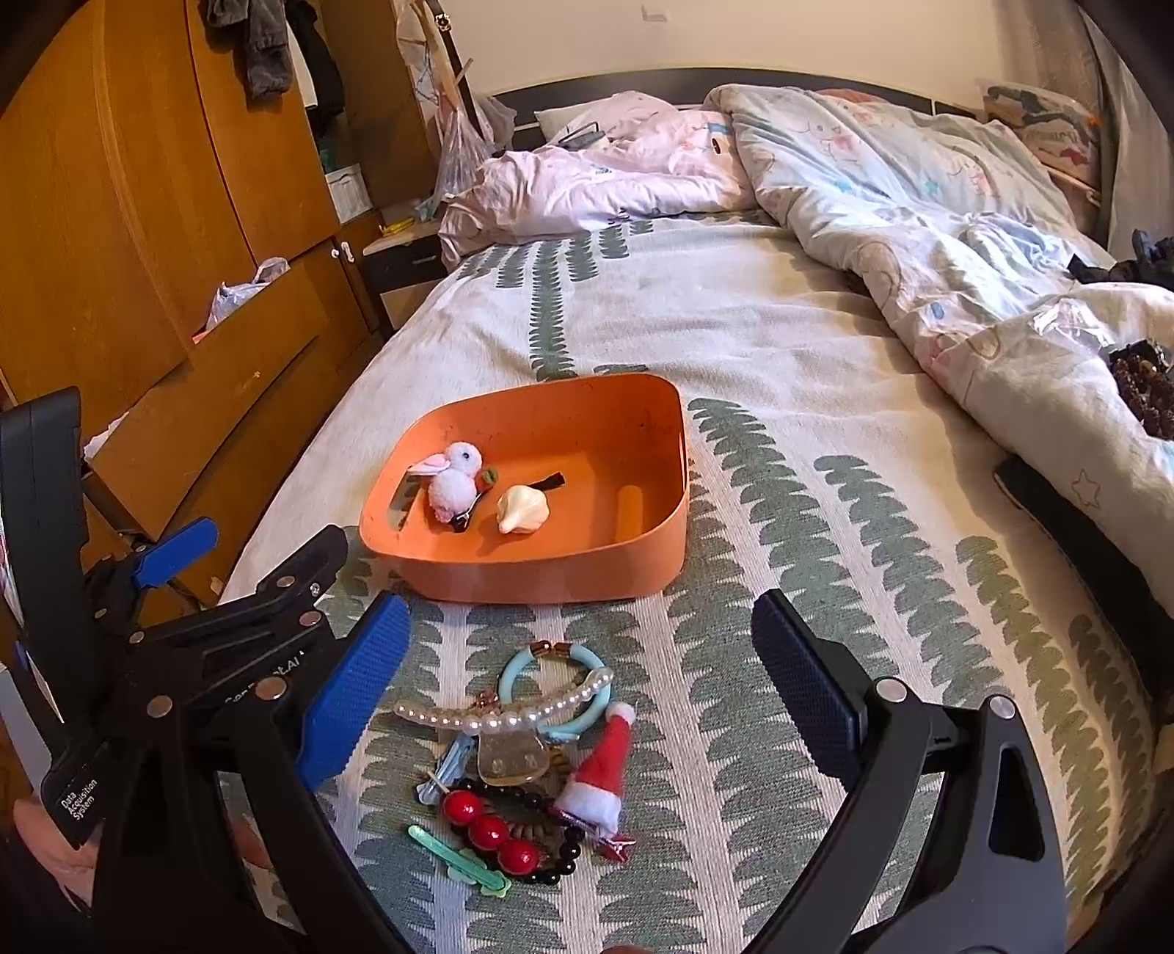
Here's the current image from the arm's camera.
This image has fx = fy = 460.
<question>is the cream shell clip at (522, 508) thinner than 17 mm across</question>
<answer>no</answer>
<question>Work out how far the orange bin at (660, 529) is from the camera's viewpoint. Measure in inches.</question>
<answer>8.1 in.</answer>
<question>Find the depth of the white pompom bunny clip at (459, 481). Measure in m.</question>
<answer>That's 0.320 m.</answer>
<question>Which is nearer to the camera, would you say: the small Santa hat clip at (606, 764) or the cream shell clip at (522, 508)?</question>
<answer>The closer one is the small Santa hat clip.</answer>
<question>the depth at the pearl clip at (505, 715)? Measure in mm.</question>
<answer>I'd estimate 185 mm.</answer>
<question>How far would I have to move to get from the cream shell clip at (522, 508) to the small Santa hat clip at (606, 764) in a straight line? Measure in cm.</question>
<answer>~16.8 cm</answer>
